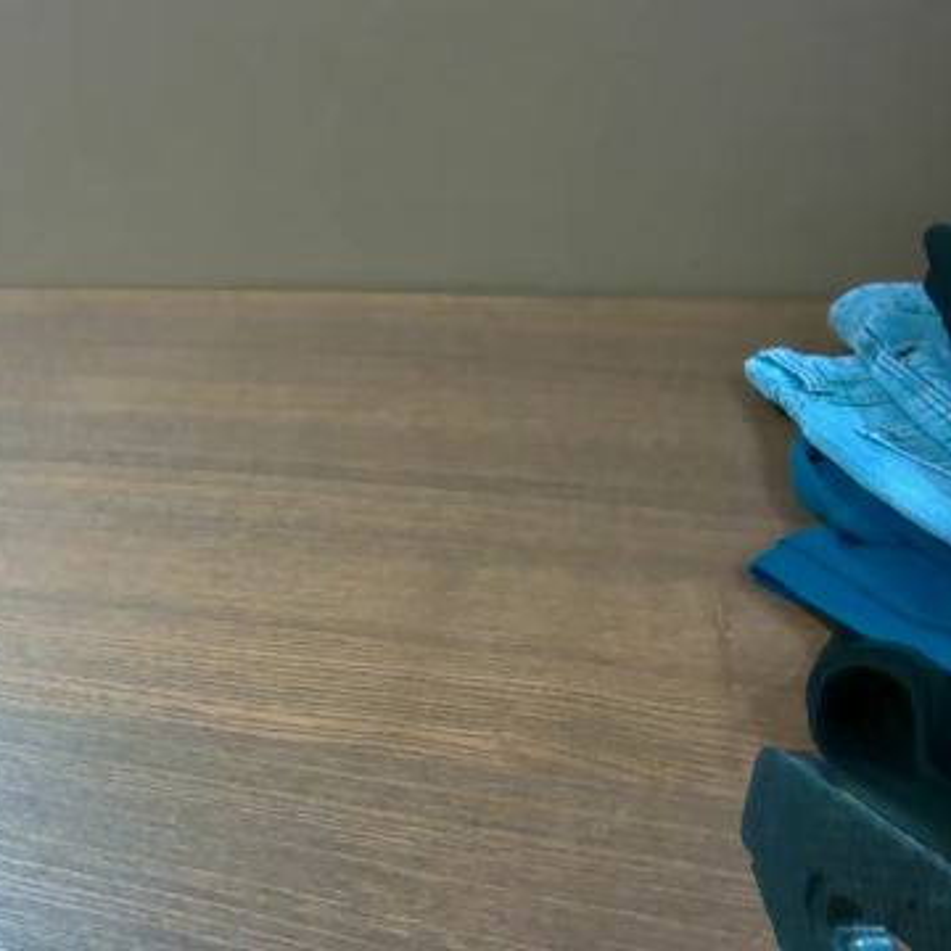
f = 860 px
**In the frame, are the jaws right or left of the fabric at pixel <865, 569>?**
Left

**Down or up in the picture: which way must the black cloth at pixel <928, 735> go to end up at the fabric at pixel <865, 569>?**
Up

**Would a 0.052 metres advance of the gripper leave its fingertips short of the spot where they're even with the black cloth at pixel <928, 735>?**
Yep

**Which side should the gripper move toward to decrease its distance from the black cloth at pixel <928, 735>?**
Right

